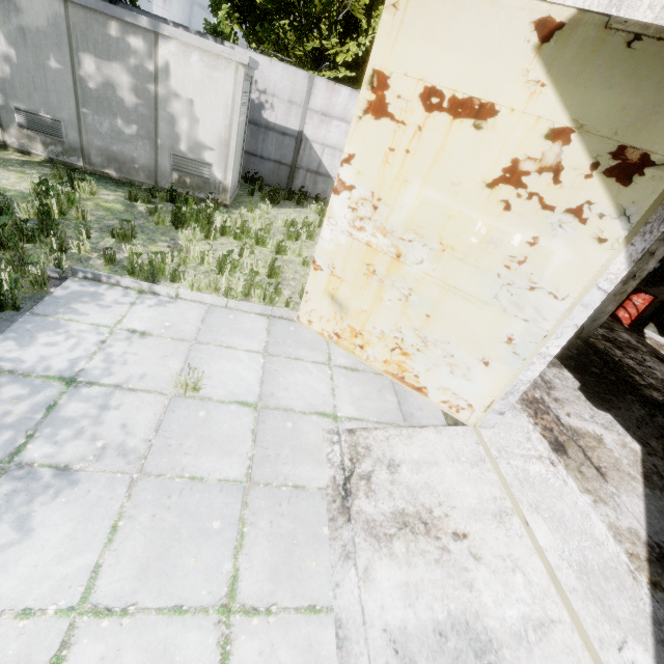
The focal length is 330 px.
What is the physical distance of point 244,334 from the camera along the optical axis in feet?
16.7

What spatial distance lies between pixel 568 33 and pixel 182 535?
5.04 meters

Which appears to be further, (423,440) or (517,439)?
(517,439)

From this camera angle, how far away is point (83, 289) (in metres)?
4.85

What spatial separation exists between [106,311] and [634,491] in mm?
7350

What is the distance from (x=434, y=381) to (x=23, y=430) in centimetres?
433

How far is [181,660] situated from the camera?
220 cm

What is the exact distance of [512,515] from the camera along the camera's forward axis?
3.39m

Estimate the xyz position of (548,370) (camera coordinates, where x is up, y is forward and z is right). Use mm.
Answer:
(-723, 6168, 4019)

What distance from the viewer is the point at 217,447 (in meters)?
3.48

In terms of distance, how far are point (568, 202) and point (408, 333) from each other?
2.04m

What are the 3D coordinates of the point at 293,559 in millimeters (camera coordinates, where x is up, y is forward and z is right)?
(-1957, 2854, -334)

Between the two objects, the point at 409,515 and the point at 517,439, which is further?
the point at 517,439

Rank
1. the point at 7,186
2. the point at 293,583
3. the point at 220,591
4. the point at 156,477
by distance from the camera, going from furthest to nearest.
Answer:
the point at 7,186
the point at 156,477
the point at 293,583
the point at 220,591

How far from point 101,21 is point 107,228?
454cm

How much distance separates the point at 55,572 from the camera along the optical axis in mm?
2361

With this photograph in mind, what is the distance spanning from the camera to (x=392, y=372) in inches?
177

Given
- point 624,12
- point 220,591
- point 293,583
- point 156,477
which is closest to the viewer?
point 220,591

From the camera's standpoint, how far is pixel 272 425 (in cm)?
390

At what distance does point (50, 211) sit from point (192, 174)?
369 cm

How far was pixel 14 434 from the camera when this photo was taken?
301 centimetres

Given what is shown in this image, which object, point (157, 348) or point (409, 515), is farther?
point (157, 348)

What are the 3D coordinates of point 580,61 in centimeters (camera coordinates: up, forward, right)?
(210, 258, 193)
